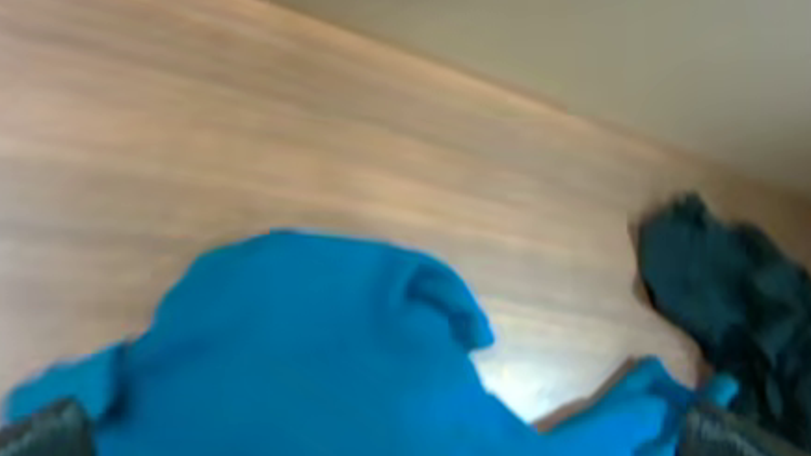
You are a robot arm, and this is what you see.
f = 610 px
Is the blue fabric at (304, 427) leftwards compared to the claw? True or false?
true
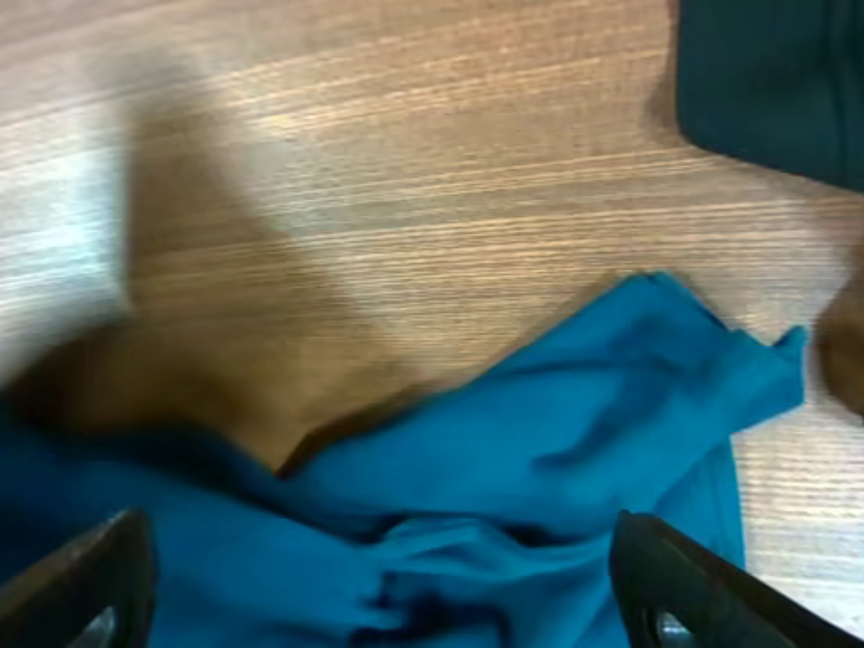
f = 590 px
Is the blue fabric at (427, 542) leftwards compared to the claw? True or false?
false
